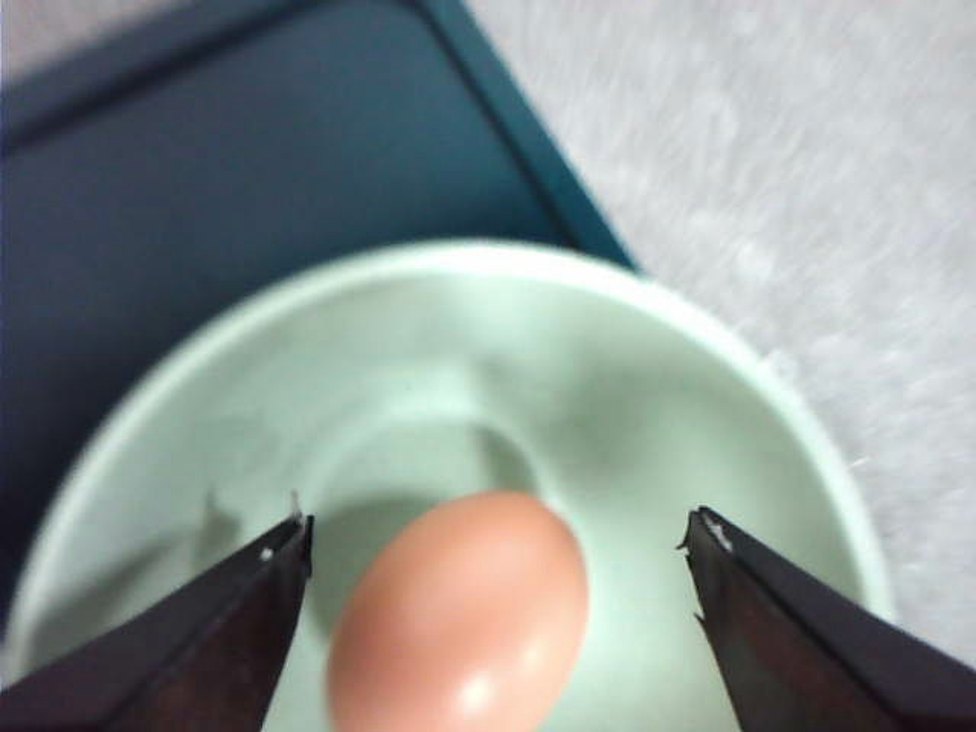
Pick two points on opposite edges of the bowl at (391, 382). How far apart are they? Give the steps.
True size ≈ 12.6 cm
Edges: (63, 486), (853, 486)
Size in the image = 853 − 63 = 790 px
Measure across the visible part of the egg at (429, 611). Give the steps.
True size ≈ 4.6 cm
Edges: (343, 611), (586, 611)
Size in the image = 586 − 343 = 243 px
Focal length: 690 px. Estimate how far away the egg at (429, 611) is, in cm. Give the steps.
Distance from the camera = focal length × true size ÷ size in the image = 690 × 4.6 ÷ 243 = 13.1 cm
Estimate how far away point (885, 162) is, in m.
0.204
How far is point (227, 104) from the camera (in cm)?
16.8
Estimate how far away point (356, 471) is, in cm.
15.9
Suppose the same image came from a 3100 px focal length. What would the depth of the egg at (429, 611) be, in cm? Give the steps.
Distance from the camera = focal length × true size ÷ size in the image = 3100 × 4.6 ÷ 243 = 58.7 cm
